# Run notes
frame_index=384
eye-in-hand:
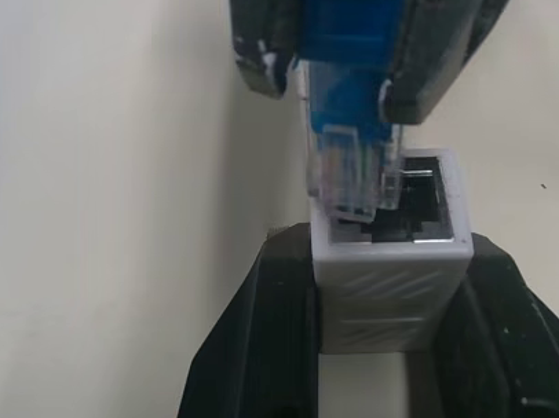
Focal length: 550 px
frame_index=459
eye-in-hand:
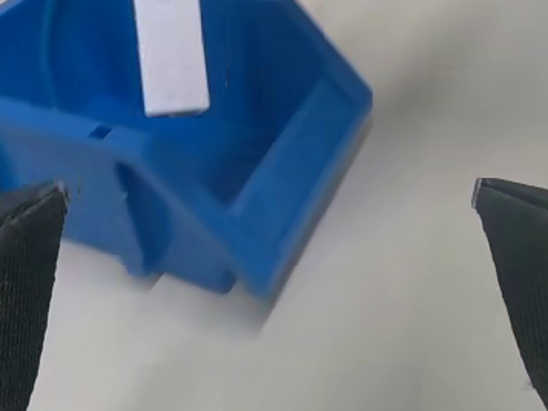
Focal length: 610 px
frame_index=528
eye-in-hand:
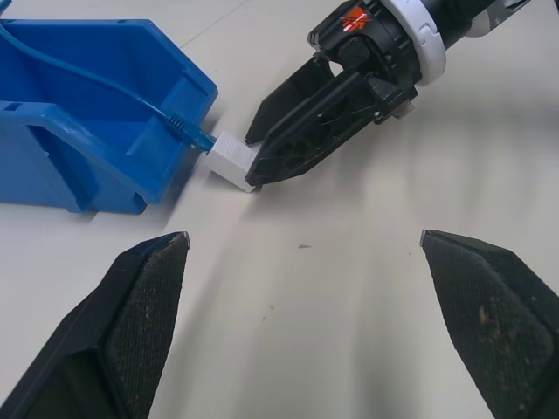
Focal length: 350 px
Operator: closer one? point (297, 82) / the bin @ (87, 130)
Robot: the bin @ (87, 130)
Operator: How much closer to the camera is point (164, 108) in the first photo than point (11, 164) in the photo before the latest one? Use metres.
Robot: 0.107 meters
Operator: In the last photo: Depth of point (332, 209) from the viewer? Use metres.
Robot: 0.211 meters
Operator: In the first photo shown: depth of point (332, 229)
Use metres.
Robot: 0.071 meters
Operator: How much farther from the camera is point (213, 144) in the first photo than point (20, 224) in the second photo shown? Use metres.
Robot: 0.051 meters
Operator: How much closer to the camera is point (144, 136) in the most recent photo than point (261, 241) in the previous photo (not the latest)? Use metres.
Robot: 0.030 meters
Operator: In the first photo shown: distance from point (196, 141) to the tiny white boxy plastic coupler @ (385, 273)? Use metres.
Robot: 0.075 meters
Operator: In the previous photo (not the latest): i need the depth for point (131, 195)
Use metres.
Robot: 0.217 meters
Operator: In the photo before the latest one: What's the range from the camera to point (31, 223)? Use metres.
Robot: 0.084 meters
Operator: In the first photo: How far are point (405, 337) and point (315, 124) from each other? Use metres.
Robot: 0.043 meters
